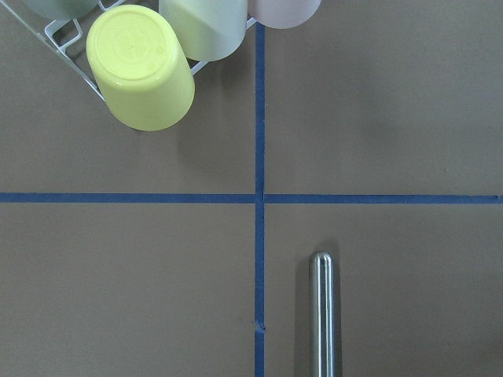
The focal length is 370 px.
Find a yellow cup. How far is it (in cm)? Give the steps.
Location: (140, 68)
Endpoints: (98, 86), (182, 50)
Apparent size = sqrt((182 - 98)^2 + (86 - 50)^2) = 91 px
Actual size ≈ 6.0 cm
Depth = focal length * actual size / apparent size = 370 * 6.0 / 91 = 24.4 cm
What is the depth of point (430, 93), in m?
0.41
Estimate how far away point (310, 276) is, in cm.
38.3
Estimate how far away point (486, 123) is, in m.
0.41
